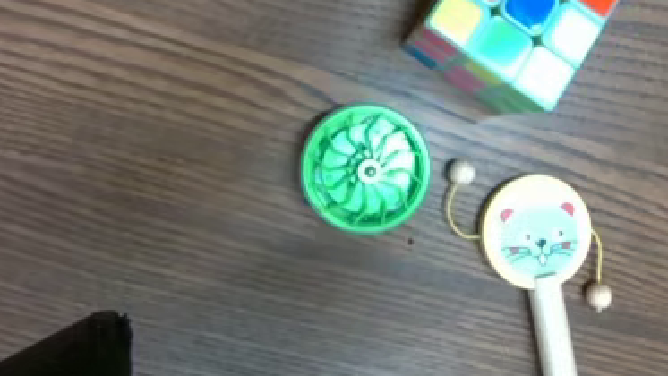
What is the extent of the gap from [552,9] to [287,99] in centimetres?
11.5

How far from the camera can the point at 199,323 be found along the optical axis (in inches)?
10.20

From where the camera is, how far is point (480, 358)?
0.867 feet

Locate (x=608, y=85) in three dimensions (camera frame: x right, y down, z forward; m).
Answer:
(0.128, -0.048, 0.253)

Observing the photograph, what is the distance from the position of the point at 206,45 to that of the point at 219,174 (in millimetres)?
54

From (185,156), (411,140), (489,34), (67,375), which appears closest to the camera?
(67,375)

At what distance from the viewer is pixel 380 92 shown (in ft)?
0.824

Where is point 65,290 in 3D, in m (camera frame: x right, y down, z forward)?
(-0.107, 0.041, 0.257)

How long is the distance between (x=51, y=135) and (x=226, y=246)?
82 mm

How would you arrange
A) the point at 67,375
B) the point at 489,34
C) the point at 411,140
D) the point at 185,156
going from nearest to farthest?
the point at 67,375 → the point at 489,34 → the point at 411,140 → the point at 185,156

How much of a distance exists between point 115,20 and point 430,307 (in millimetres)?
180

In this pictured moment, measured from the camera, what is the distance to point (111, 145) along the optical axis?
251 millimetres

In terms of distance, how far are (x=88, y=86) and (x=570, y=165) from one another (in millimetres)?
210

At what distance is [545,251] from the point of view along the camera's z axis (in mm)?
249

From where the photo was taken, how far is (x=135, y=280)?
0.842 ft

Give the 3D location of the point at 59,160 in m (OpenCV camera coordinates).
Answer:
(-0.108, -0.012, 0.251)

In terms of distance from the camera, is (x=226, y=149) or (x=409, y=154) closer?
(x=409, y=154)

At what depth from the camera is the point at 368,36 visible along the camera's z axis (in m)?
0.249

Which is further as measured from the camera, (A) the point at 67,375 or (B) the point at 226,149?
(B) the point at 226,149

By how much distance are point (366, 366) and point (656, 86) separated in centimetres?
18.6

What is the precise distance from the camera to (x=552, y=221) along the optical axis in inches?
9.80

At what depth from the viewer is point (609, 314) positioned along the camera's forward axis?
0.264 metres

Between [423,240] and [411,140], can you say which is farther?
[423,240]
